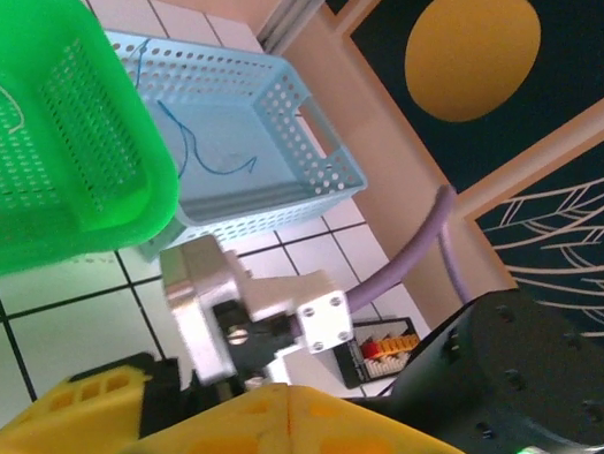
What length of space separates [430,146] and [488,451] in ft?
1.917

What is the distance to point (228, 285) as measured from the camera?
5.66 inches

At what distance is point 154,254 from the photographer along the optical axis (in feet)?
1.284

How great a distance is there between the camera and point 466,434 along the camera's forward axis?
14.8 cm

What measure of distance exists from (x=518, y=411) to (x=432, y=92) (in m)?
0.605

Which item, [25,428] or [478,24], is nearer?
[25,428]

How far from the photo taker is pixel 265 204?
0.549 meters

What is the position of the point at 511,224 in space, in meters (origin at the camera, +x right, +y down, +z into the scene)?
(0.282, -0.004, 0.629)

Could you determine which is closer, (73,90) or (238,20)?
(73,90)

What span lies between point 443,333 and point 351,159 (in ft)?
1.376

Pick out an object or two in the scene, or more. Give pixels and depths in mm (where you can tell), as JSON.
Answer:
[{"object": "blue cable", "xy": [195, 157]}, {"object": "pale blue basket", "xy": [296, 136], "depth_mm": 613}]

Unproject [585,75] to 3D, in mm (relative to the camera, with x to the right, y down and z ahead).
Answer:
(334, -179, 560)

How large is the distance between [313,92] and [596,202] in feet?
1.486

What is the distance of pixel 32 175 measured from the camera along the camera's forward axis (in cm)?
36.7

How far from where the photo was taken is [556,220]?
59.7 centimetres

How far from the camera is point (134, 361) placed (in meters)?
0.201

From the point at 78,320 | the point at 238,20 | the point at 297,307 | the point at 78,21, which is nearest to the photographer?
the point at 297,307

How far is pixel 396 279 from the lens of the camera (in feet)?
0.513
